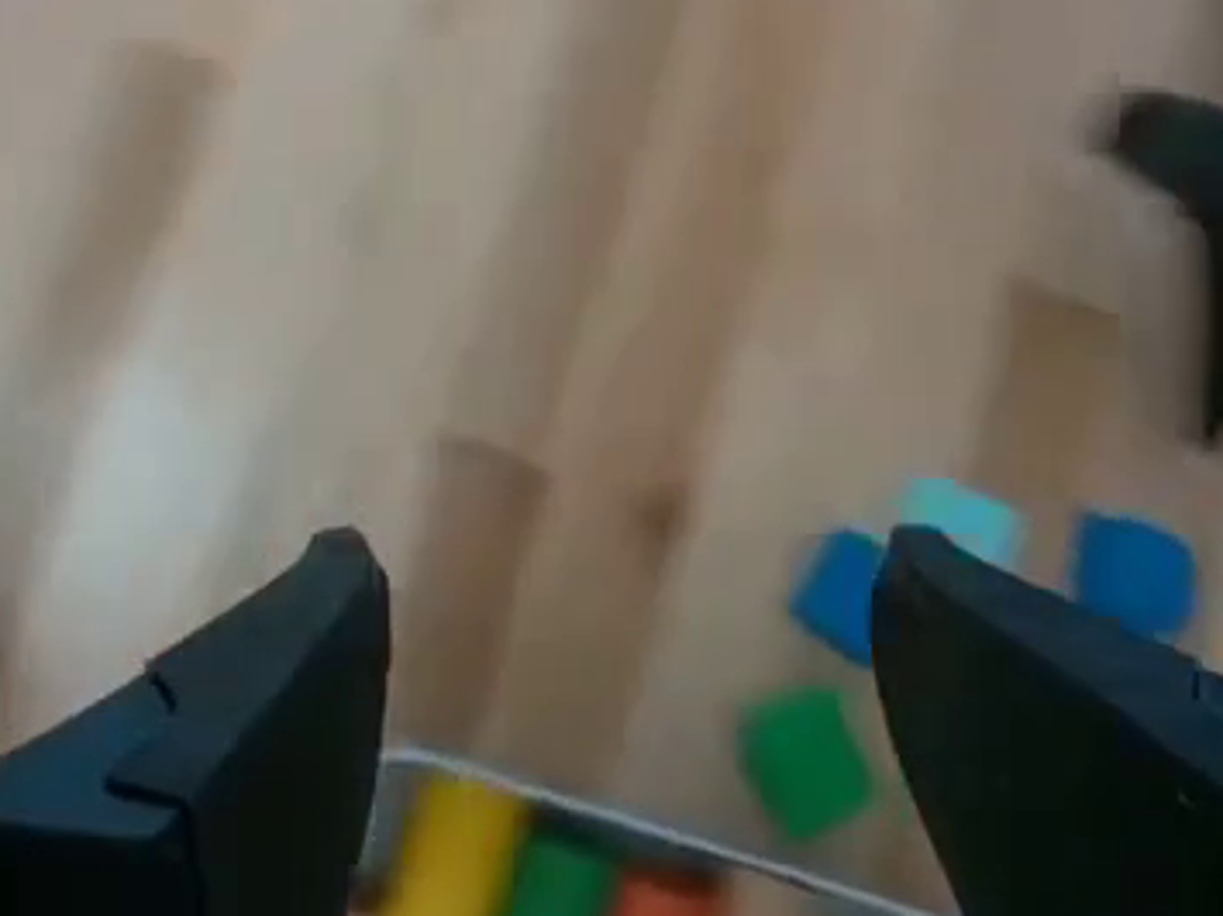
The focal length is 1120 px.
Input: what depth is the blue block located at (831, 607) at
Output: The camera is 33.4 centimeters from the blue block located at (831, 607).
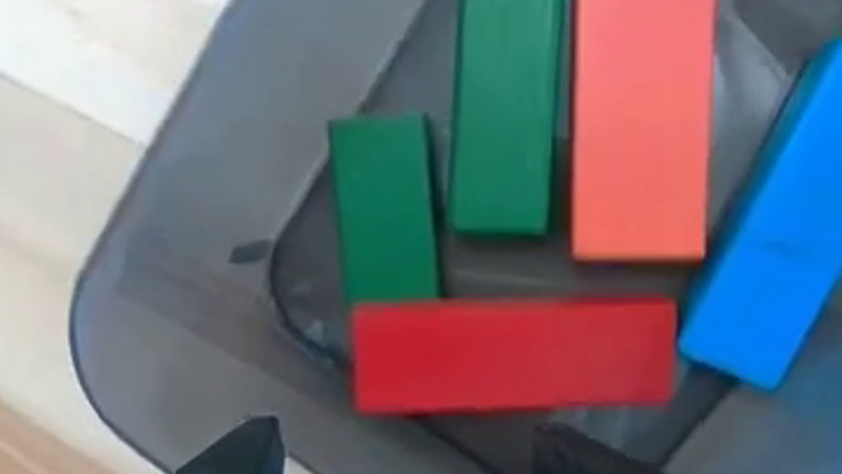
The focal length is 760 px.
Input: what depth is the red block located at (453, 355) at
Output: The camera is 17.8 centimeters from the red block located at (453, 355).
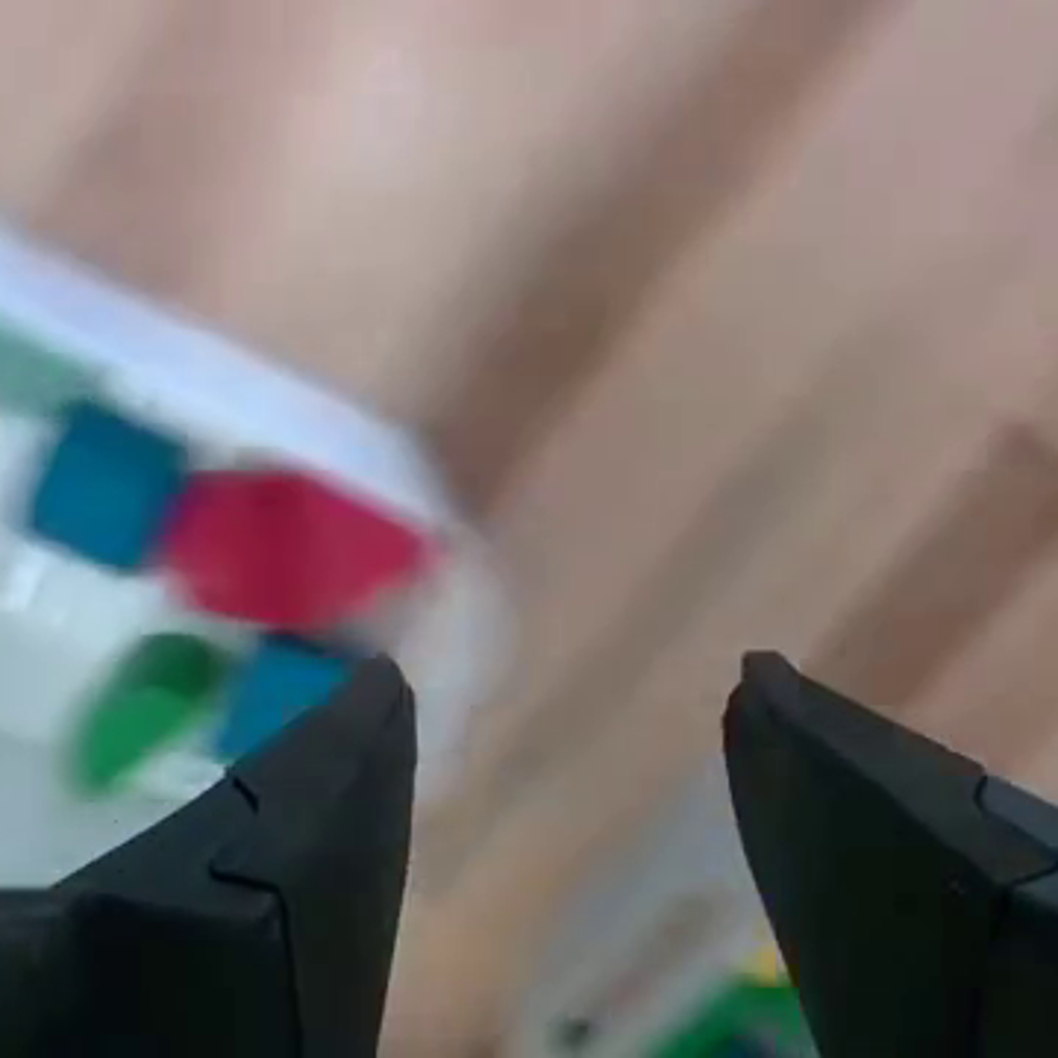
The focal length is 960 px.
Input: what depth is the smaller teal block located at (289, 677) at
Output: The camera is 23.7 centimeters from the smaller teal block located at (289, 677).
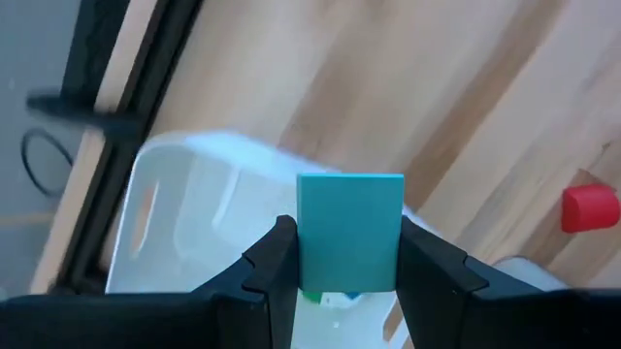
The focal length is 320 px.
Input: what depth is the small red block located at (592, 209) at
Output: The camera is 26.1 centimeters from the small red block located at (592, 209).
